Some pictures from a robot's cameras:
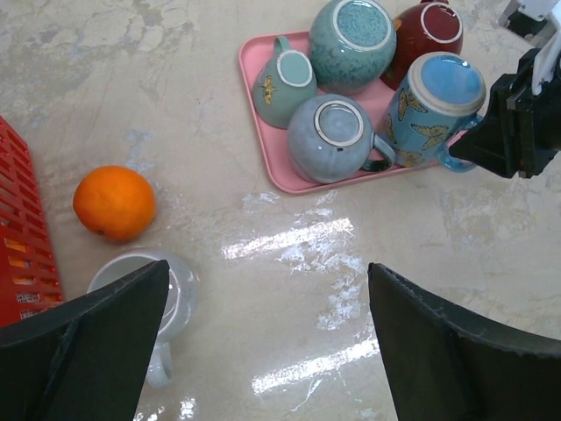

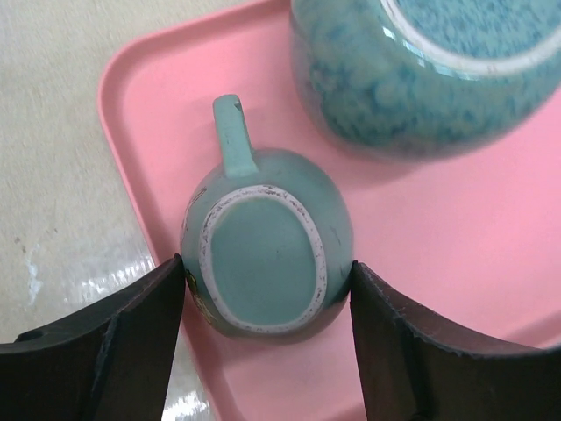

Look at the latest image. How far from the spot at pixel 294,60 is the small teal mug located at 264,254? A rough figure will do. A string stretched from the small teal mug located at 264,254 to the spot at pixel 294,60 would measure 7 centimetres.
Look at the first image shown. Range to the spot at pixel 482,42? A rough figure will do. The distance between the lens and the spot at pixel 482,42 is 53 centimetres.
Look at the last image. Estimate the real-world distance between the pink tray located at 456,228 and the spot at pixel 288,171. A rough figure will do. Straight-line distance, the pink tray located at 456,228 to the spot at pixel 288,171: 11 centimetres.
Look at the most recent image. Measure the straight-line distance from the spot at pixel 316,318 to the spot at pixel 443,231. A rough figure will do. The spot at pixel 316,318 and the spot at pixel 443,231 are 10 centimetres apart.
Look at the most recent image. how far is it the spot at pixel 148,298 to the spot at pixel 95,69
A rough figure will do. The spot at pixel 95,69 lies at a distance from the spot at pixel 148,298 of about 13 centimetres.
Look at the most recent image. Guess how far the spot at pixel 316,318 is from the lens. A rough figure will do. In camera coordinates, the spot at pixel 316,318 has a depth of 12 centimetres.
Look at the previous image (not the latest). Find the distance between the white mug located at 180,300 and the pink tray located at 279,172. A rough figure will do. Taking depth into account, the white mug located at 180,300 and the pink tray located at 279,172 are 20 centimetres apart.
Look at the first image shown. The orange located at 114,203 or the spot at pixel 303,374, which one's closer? Checking the spot at pixel 303,374 against the orange located at 114,203, the one with less depth is the orange located at 114,203.
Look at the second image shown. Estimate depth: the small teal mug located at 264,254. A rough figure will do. The estimated depth of the small teal mug located at 264,254 from the camera is 11 centimetres.
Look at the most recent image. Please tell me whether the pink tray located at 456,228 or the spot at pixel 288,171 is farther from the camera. When the pink tray located at 456,228 and the spot at pixel 288,171 are compared by camera distance, the farther is the pink tray located at 456,228.
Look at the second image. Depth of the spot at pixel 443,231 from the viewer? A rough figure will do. The spot at pixel 443,231 appears at a camera distance of 18 centimetres.
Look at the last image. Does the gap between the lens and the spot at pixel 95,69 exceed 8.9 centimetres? Yes.
